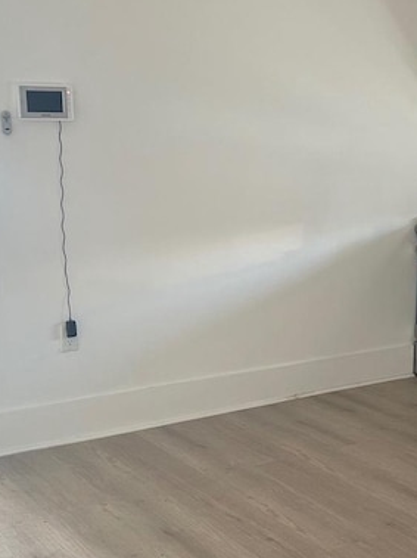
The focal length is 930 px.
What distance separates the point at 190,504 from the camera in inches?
143

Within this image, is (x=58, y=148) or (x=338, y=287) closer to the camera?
(x=58, y=148)

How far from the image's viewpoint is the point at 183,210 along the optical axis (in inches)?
177

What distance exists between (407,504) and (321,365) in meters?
1.51

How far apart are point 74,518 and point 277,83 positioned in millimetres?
2367

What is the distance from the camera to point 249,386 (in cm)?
481

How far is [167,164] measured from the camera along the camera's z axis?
14.4 feet

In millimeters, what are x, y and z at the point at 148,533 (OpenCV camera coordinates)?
(-217, 921, 3369)

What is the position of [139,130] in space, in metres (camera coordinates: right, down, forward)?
(-0.31, -0.68, 4.31)

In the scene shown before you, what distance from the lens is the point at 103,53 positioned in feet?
13.7

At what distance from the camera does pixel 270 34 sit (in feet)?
15.1

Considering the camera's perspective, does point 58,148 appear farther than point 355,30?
No

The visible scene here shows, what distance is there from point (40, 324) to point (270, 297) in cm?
124

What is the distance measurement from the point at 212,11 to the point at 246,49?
0.84 ft

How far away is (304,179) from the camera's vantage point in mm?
4833

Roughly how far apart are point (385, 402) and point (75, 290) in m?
1.77

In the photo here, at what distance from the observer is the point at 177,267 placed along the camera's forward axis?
4511mm

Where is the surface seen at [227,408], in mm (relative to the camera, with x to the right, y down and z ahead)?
(100, 660, 4745)

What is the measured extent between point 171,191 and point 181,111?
377 millimetres

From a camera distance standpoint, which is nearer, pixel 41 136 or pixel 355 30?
pixel 41 136

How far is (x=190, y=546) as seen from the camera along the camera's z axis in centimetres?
326
